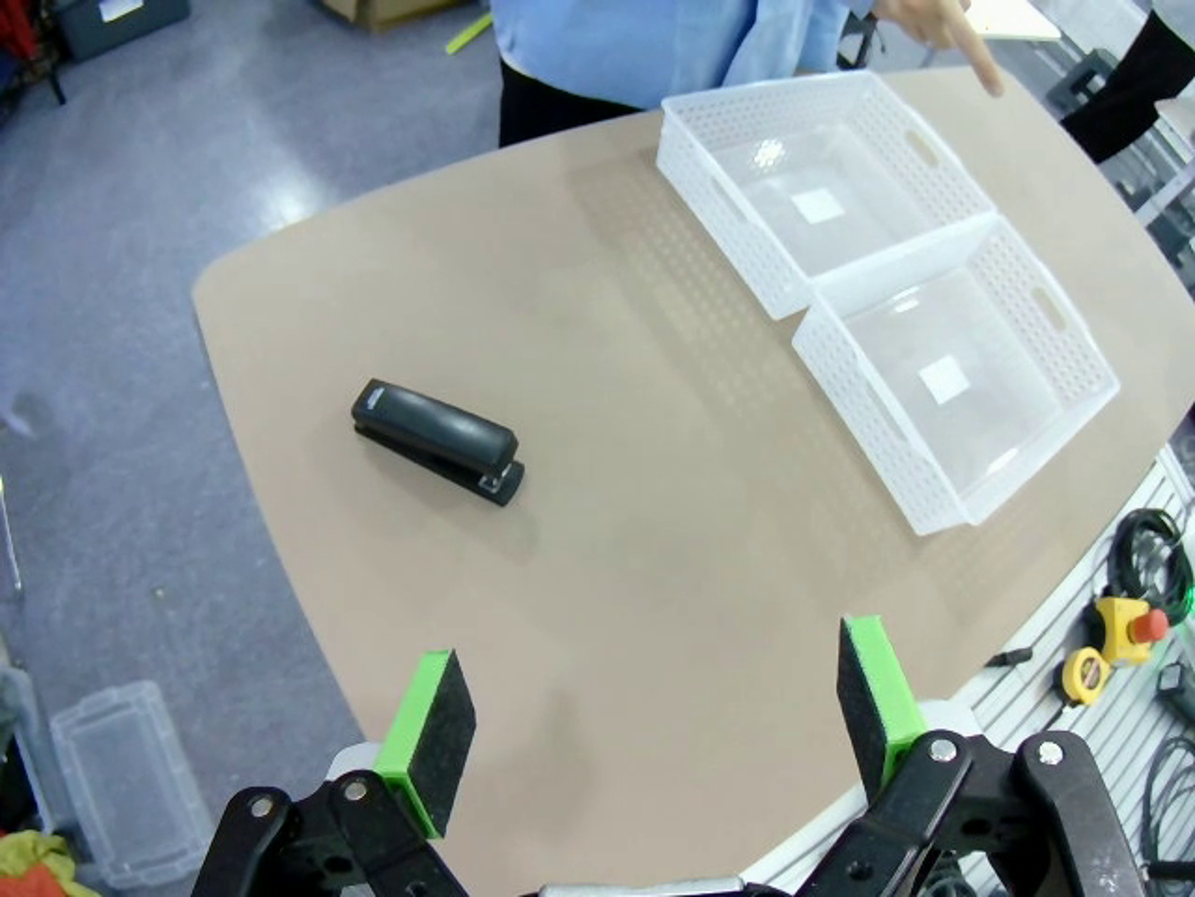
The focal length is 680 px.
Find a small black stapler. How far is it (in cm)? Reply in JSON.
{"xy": [437, 441], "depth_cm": 40.6}
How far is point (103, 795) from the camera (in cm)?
101.3
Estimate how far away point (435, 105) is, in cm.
179.6
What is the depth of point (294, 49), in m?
1.827
